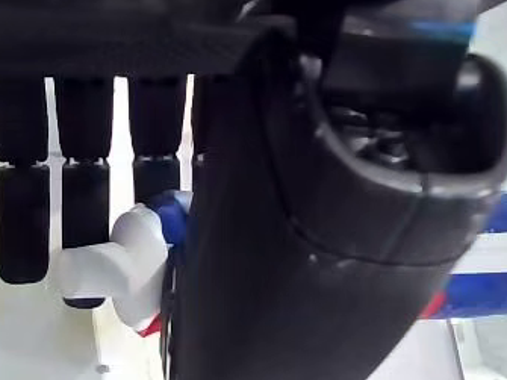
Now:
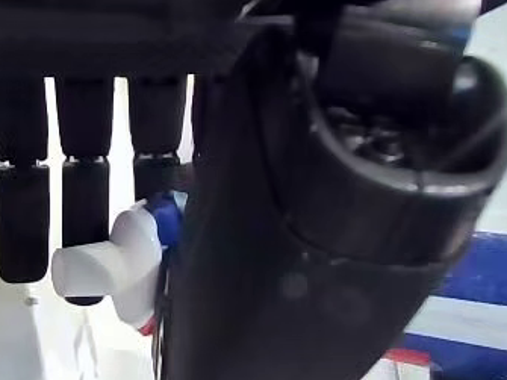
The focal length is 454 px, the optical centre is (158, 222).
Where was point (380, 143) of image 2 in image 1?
on the gripper
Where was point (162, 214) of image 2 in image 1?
on the gripper
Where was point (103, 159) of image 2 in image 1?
on the gripper
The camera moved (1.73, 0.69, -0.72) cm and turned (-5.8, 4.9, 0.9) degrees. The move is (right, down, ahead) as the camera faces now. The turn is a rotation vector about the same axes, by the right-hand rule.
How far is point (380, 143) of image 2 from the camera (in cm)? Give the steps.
Match in image 1: it moves with the camera, so can't triangulate
Estimated depth ~ 5.0 cm
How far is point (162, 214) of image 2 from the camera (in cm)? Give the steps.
Match in image 1: it moves with the camera, so can't triangulate
Estimated depth ~ 10.6 cm
